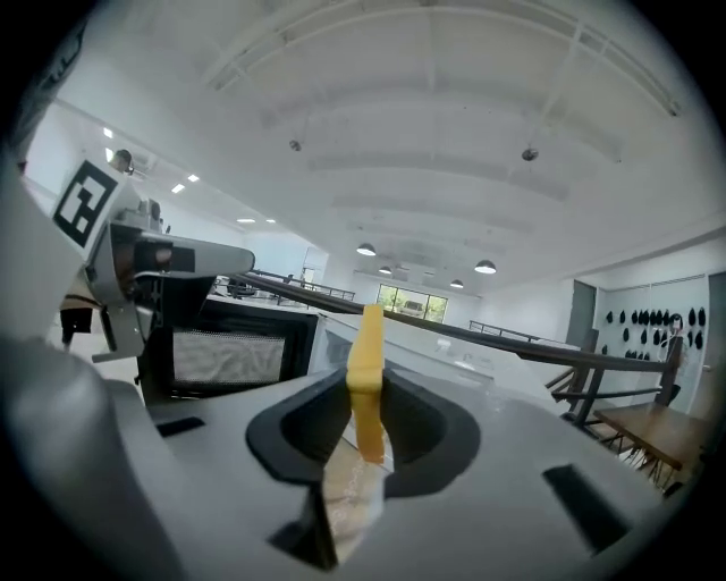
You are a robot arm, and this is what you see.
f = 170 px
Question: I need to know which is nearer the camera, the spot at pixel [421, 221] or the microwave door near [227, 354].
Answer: the microwave door near [227, 354]

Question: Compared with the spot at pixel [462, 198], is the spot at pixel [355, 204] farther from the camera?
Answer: yes

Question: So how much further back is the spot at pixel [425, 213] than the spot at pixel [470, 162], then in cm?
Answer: roughly 193 centimetres

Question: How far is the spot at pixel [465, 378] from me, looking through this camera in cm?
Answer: roughly 20 centimetres

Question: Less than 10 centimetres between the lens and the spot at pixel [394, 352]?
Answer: no

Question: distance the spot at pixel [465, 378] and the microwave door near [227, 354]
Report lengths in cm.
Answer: roughly 41 centimetres

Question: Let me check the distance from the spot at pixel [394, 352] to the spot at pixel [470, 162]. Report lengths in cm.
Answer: roughly 360 centimetres

